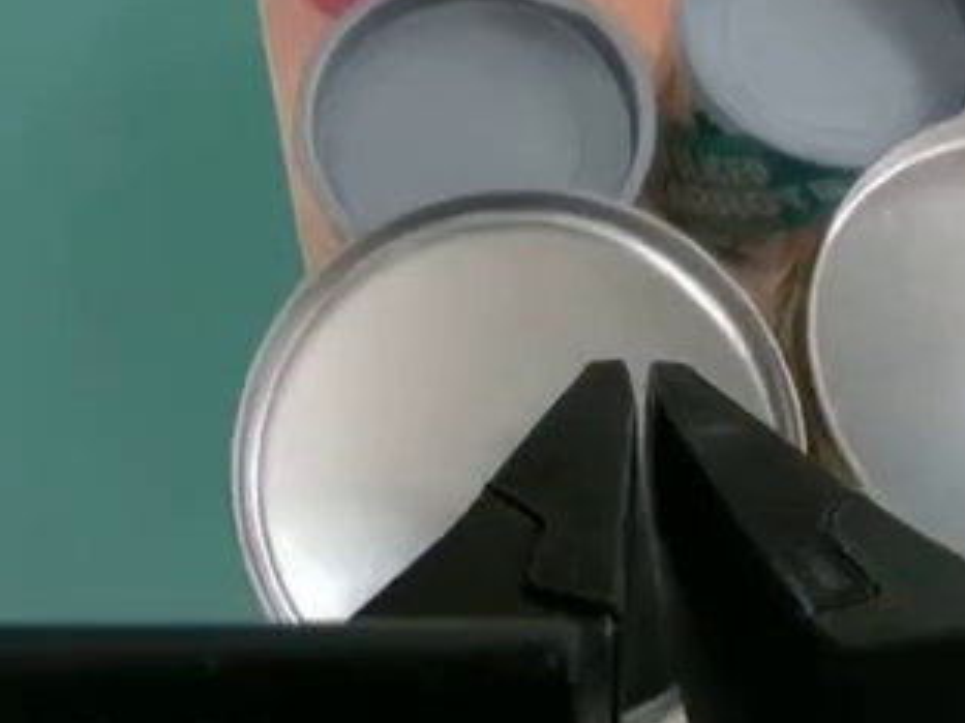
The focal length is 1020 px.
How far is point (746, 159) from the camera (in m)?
0.189
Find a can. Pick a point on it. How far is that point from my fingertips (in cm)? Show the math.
Where the fingertips would meet: pixel (661, 425), depth ≈ 10.9 cm
Can: pixel (476, 94), depth ≈ 18.6 cm
Forward = object depth - fingertip depth = 18.6 - 10.9 = 7.7 cm
Right of the fingertips ≈ -2.6 cm
Down from the fingertips ≈ -4.7 cm
Straight-line distance = sqrt(forward^2 + right^2 + down^2) = sqrt(7.7^2 + (-2.6)^2 + (-4.7)^2) = 9.4 cm
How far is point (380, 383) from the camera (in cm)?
11.7
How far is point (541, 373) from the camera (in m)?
0.118
